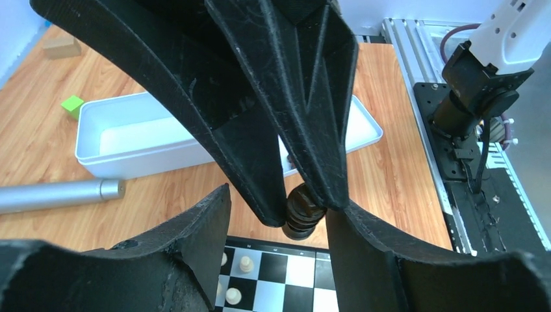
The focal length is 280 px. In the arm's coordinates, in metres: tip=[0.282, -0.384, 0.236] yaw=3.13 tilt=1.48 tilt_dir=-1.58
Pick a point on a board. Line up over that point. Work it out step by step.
Board: at (288, 285)
Where the gripper would land: (277, 191)
Gap right in the image ≈ 0.009 m
Gap up in the image ≈ -0.012 m
Image right, in the arm's axes = (cos(yaw), sin(yaw)) = (cos(3.13), sin(3.13)) = (-1.000, 0.012)
Image up, in the arm's axes = (-sin(yaw), cos(yaw)) = (-0.012, -1.000)
Move = gap right × image right + gap up × image up = 0.009 × (-1.000, 0.012) + (-0.012) × (-0.012, -1.000) = (-0.009, 0.012) m
New position = tip + move = (0.282, -0.384) + (-0.009, 0.012) = (0.273, -0.372) m
Distance to move = √((-0.009)² + 0.012²) = 0.015 m
Lined up already (within 0.02 m)? 0.015 < 0.02, so yes
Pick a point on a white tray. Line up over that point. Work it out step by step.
White tray: at (136, 136)
Where the gripper would land: (277, 191)
Gap right in the image ≈ -0.222 m
Gap up in the image ≈ 0.196 m
Image right, in the arm's axes = (cos(yaw), sin(yaw)) = (cos(3.13), sin(3.13)) = (-1.000, 0.012)
Image up, in the arm's axes = (-sin(yaw), cos(yaw)) = (-0.012, -1.000)
Move = gap right × image right + gap up × image up = -0.222 × (-1.000, 0.012) + 0.196 × (-0.012, -1.000) = (0.220, -0.199) m
New position = tip + move = (0.282, -0.384) + (0.220, -0.199) = (0.502, -0.583) m
Distance to move = √(0.220² + (-0.199)²) = 0.297 m
Lined up already (within 0.02 m)? 0.297 ≥ 0.02, so no
